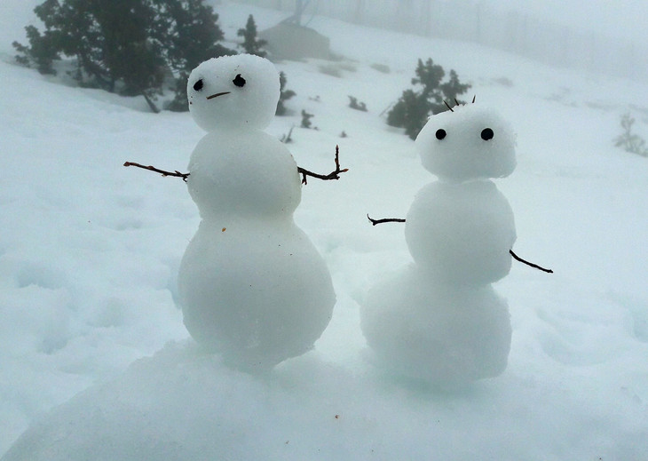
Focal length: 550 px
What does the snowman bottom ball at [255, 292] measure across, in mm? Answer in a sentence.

The estimated width of the snowman bottom ball at [255, 292] is 140 millimeters.

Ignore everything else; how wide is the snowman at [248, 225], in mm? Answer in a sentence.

Edge to edge, the snowman at [248, 225] spans 139 millimeters.

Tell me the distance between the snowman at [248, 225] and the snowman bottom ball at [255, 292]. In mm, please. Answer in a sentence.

Measured point to point, the snowman at [248, 225] and the snowman bottom ball at [255, 292] are 62 millimeters apart.

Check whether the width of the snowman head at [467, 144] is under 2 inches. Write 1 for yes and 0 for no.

0

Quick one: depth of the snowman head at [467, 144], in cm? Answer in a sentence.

The snowman head at [467, 144] sits 49.5 centimeters from the camera.

